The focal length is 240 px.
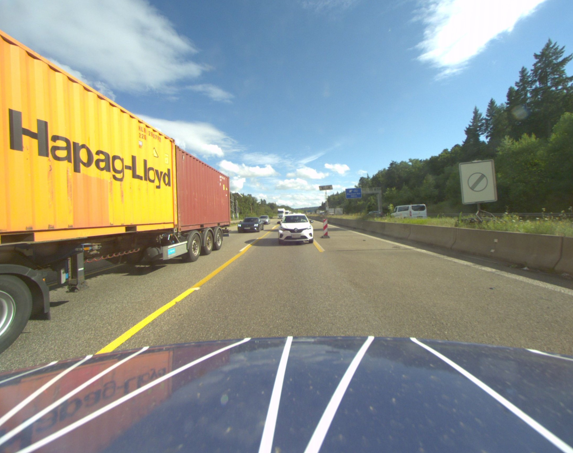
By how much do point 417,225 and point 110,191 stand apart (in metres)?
12.8

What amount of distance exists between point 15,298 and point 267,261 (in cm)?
617

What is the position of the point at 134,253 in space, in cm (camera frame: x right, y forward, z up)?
(-424, 681, -75)

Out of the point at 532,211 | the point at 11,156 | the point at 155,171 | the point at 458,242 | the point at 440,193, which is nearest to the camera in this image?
the point at 11,156

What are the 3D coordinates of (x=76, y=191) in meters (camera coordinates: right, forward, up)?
(-3.34, 3.86, 0.57)

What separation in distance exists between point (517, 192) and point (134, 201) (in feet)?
126

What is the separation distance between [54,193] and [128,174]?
5.65ft

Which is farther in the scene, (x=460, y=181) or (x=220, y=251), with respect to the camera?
(x=220, y=251)

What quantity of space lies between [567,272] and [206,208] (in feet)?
34.5

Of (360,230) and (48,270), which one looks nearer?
(48,270)

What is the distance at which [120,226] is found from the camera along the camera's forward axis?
4868 millimetres

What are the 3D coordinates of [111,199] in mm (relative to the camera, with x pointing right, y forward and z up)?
(-3352, 4622, 530)

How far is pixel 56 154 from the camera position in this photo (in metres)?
3.53

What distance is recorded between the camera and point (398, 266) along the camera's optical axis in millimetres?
7264

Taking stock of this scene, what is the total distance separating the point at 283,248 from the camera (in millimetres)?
11829

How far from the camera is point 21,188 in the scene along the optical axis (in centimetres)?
309

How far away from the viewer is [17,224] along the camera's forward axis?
120 inches

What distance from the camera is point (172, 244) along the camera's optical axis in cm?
802

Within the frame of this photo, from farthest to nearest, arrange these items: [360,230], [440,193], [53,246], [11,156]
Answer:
[440,193], [360,230], [53,246], [11,156]

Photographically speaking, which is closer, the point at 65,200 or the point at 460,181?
the point at 65,200

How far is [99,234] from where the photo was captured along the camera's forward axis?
4350 millimetres

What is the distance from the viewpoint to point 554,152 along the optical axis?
24.1m

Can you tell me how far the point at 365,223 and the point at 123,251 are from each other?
17804 mm
